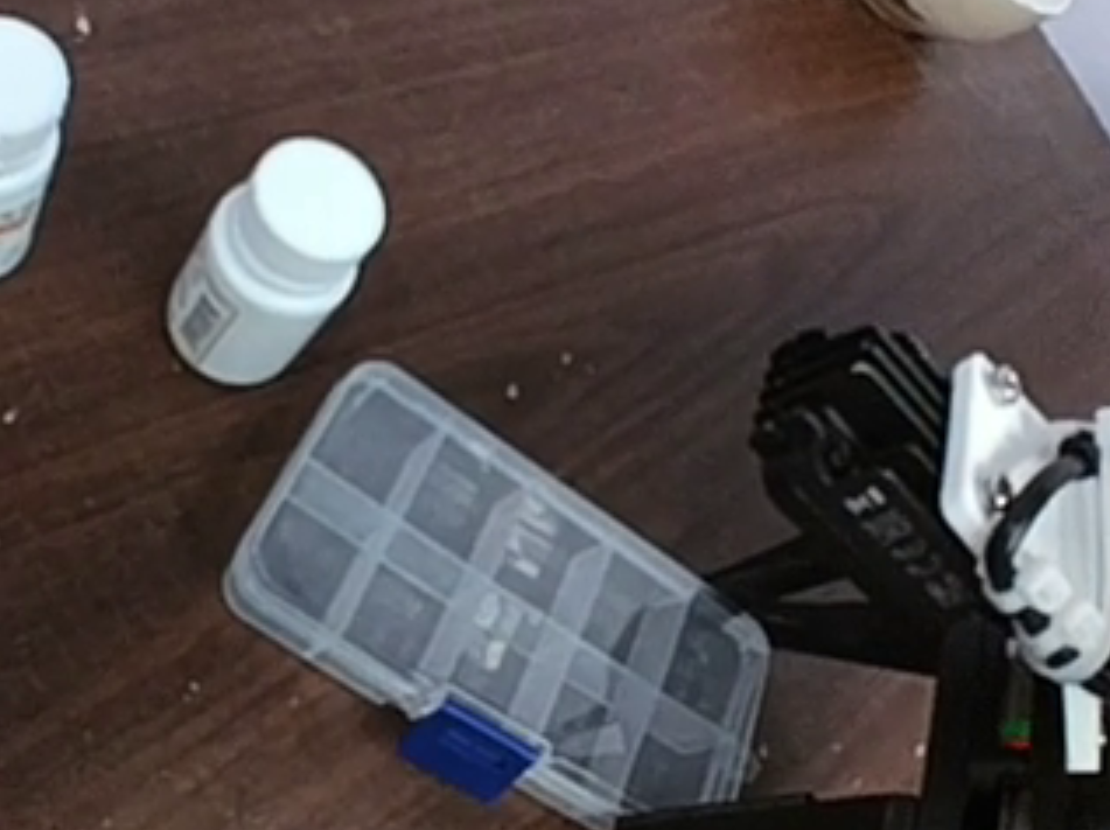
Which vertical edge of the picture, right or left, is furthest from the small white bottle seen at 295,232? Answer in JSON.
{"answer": "right"}
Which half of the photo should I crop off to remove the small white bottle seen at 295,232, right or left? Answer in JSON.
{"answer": "left"}
